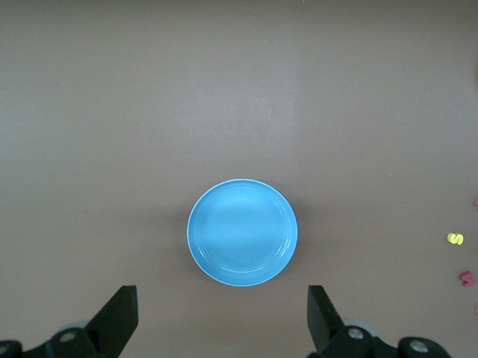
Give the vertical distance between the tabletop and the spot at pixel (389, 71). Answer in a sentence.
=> Its height is 0.0 centimetres.
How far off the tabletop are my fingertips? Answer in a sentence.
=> The tips are 37.1 centimetres up.
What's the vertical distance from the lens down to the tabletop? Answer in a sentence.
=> The camera is at 52.8 centimetres.
